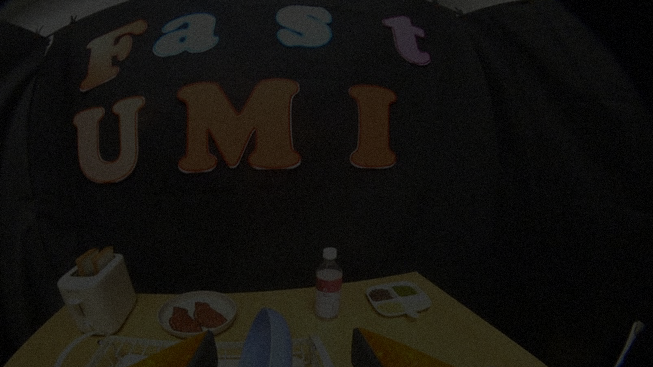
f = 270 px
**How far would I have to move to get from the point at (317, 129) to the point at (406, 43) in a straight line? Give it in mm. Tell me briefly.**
They're about 515 mm apart.

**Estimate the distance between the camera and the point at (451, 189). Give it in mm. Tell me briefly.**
About 857 mm.

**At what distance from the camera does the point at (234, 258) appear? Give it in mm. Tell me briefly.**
Roughly 723 mm from the viewpoint.

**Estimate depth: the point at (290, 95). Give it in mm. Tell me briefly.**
723 mm from the camera.

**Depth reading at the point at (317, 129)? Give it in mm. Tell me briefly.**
The depth is 752 mm.

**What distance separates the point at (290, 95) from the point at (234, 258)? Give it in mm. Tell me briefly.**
The distance is about 567 mm.

